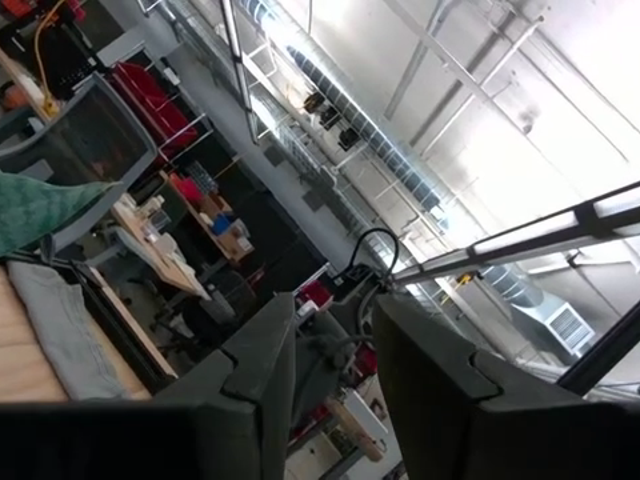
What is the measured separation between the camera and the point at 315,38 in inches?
156.82

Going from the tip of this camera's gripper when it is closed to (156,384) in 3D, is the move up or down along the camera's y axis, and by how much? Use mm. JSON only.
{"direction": "down", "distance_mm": 235}

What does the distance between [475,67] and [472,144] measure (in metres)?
0.623

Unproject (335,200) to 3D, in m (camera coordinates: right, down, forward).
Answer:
(0.163, -0.438, 4.855)

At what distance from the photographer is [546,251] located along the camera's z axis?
89.98 inches

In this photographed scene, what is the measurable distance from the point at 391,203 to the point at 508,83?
218.9 cm

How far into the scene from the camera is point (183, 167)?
15.378 ft

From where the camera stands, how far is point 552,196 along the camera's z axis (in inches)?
115.24

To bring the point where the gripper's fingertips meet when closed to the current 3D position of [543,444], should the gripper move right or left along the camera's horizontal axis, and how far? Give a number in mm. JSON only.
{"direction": "right", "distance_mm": 20}

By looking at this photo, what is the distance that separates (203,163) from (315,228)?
144.4 cm

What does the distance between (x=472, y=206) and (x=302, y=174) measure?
77.00 inches

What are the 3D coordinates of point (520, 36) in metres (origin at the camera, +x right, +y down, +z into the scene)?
(1.070, -1.088, 2.366)

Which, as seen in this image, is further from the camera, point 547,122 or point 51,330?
point 547,122

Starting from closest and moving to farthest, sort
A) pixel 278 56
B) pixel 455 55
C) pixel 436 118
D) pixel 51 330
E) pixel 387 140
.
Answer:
pixel 51 330, pixel 455 55, pixel 436 118, pixel 387 140, pixel 278 56

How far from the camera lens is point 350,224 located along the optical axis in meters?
4.871

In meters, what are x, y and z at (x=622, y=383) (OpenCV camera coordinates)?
(2.241, 1.068, 3.303)

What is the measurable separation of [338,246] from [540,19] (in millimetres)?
3026

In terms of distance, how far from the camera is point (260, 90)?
4.843m

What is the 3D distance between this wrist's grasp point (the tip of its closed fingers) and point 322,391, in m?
0.324

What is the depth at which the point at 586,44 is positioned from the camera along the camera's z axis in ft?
6.948

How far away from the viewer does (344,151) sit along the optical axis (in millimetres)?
4549

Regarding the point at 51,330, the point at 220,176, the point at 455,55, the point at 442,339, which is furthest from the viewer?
the point at 220,176

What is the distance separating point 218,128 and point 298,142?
923 mm

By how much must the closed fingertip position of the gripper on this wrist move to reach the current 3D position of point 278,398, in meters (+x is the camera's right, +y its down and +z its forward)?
(-0.011, 0.008, -0.034)

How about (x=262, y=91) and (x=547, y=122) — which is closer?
(x=547, y=122)

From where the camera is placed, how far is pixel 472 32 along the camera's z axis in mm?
2626
